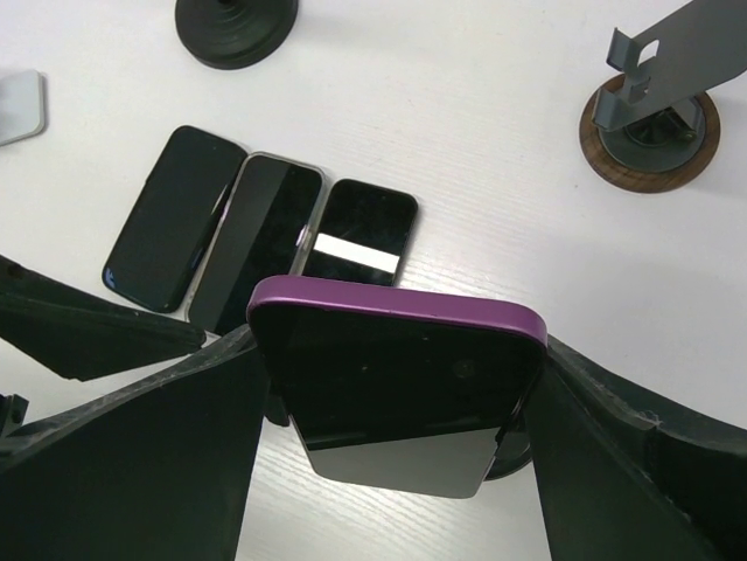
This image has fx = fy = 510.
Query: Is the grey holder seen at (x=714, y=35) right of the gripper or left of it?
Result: Right, no doubt.
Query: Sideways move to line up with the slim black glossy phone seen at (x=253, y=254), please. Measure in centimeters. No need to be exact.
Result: 11 cm to the left, roughly.
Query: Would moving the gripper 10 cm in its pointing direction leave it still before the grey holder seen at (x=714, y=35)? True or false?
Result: True.
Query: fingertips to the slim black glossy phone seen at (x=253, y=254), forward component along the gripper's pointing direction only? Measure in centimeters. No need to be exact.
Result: It's 18 cm.
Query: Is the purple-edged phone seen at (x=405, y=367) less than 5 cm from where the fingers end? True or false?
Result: True.
